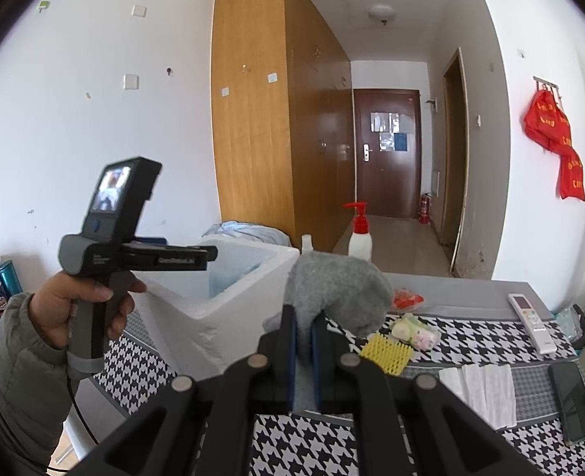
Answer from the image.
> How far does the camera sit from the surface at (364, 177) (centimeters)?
368.9 cm, roughly.
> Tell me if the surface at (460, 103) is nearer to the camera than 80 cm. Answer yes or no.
No.
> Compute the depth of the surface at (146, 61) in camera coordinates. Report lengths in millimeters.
The depth is 951 mm.
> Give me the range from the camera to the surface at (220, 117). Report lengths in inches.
The surface at (220, 117) sits about 60.5 in away.
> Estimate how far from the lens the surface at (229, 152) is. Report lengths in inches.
It's 63.1 in away.
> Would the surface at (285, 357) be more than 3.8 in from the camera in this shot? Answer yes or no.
No.
